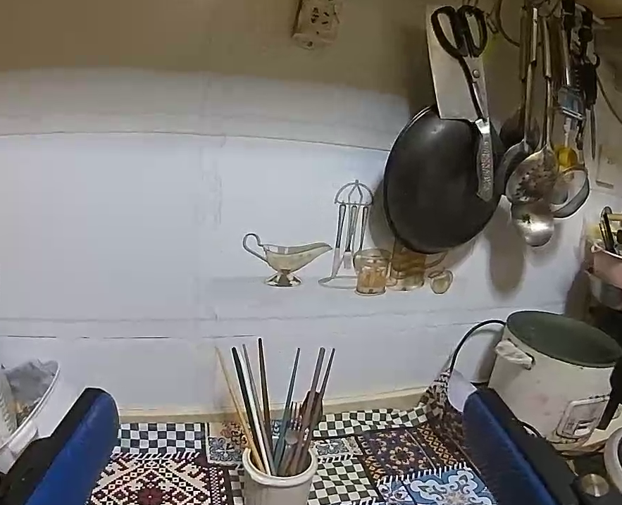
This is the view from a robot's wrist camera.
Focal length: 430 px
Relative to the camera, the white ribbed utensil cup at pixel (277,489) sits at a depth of forty-five centimetres.
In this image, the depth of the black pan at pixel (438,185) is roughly fifty-nine centimetres.
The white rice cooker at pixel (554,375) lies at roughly sixty centimetres from the camera.
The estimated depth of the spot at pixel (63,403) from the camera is forty-four centimetres.
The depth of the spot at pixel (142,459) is fifty-five centimetres.
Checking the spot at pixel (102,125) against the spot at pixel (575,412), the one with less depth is the spot at pixel (102,125).
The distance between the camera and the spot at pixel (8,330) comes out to fifty-two centimetres.
